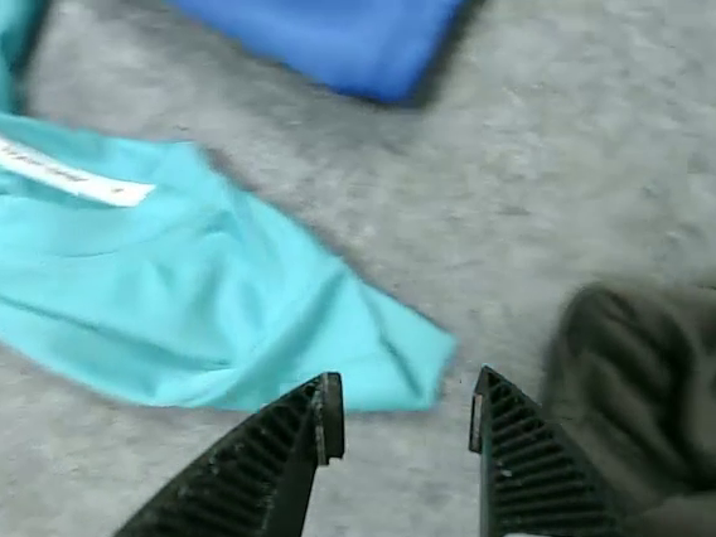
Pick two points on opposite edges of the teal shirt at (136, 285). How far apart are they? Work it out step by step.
Actual span ~ 8.8 cm
Endpoints: (63, 375), (226, 178)
Span in the image = sqrt((226 - 63)**2 + (375 - 178)**2) = 256 px
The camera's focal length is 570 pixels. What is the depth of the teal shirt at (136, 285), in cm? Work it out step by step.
Depth = focal length * actual span / span in the image = 570 * 8.8 / 256 = 19.6 cm
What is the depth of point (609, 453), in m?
0.212
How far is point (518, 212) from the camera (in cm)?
22.5
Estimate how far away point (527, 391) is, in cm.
22.1
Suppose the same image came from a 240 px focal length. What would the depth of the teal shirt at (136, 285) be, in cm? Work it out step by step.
Depth = focal length * actual span / span in the image = 240 * 8.8 / 256 = 8.2 cm
